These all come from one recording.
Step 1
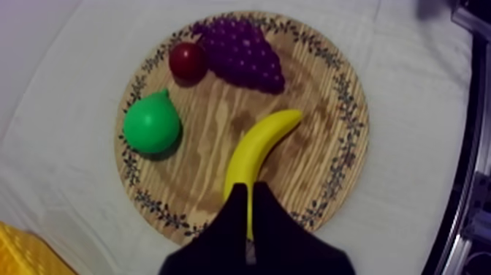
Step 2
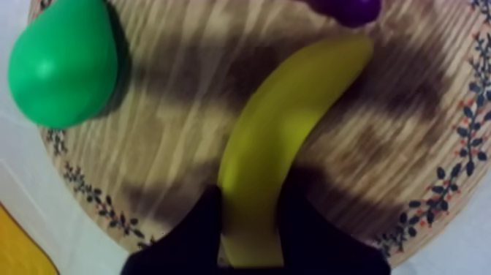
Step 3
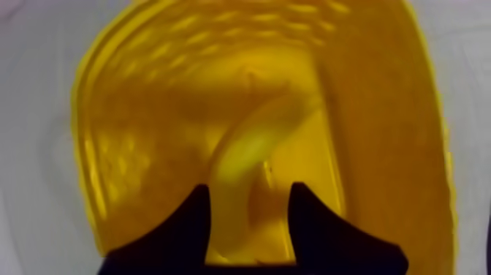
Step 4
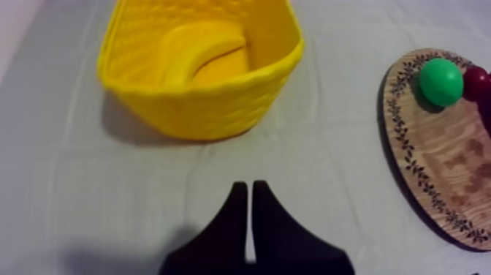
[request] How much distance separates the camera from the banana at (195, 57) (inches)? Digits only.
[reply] 13.3
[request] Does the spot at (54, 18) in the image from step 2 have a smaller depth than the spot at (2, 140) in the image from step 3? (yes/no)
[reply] Yes.
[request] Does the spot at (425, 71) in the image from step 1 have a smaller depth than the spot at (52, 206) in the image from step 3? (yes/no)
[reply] No.
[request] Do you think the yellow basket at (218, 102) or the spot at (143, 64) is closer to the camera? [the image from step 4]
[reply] yellow basket at (218, 102)
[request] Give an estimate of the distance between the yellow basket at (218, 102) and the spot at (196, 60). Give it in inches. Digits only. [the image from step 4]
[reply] 5.3
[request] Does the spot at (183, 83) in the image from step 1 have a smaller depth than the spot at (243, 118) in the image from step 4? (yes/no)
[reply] No.
